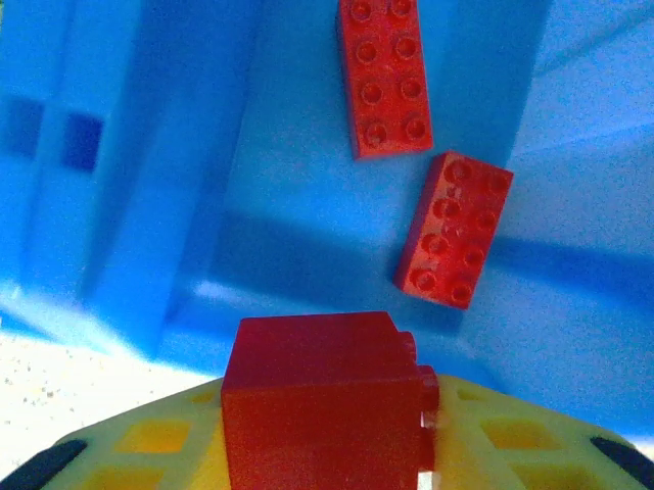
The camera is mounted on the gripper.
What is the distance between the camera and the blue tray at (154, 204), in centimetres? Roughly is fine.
11 centimetres

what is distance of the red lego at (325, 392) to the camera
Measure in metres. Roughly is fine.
0.07 metres

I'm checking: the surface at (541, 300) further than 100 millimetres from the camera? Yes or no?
yes

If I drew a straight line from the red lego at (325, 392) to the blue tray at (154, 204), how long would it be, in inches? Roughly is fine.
3 inches

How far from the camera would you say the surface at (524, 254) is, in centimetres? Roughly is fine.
16 centimetres

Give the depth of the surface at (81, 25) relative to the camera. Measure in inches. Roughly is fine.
3 inches

